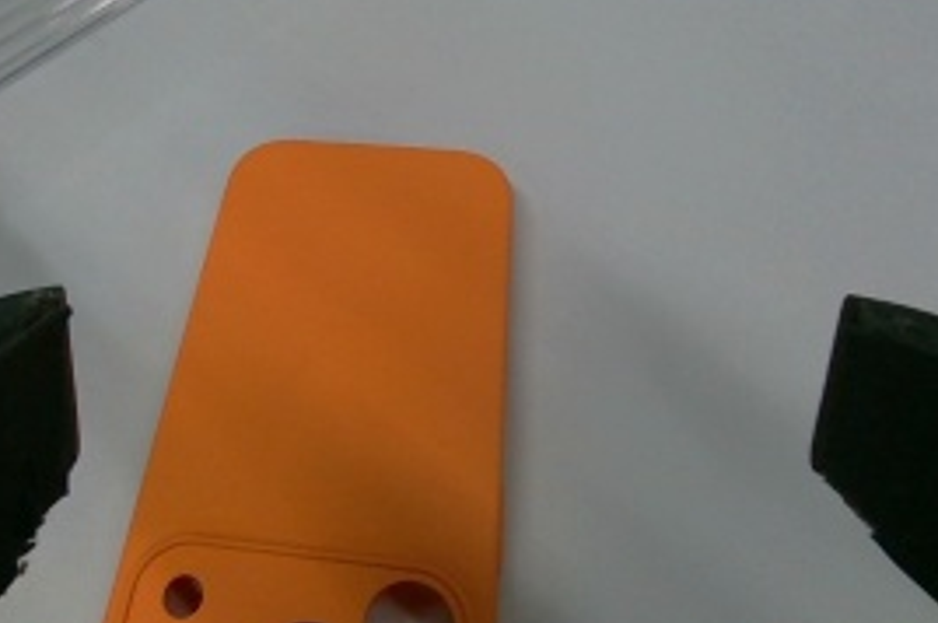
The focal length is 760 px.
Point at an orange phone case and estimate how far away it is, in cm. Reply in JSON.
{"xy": [323, 474], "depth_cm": 15.8}
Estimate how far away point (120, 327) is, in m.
0.194
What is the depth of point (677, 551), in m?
0.157
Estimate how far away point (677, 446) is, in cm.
16.9
